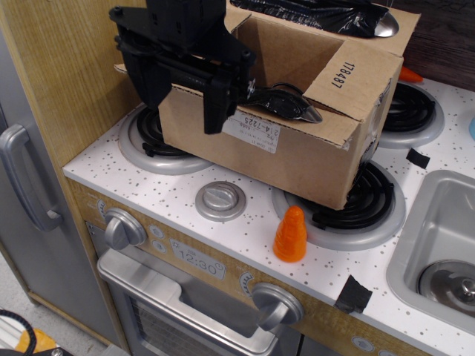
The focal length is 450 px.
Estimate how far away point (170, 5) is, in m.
0.24
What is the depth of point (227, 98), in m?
0.28
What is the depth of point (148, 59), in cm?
30.2
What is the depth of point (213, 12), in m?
0.27
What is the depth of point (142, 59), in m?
0.29
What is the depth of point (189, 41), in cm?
26.2
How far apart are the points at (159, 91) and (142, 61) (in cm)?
4.2
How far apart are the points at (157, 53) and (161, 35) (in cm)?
2.8
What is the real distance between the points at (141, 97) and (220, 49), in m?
0.08
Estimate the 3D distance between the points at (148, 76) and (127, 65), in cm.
1.6
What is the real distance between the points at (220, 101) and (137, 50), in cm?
6.7
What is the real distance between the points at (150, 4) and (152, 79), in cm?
7.3
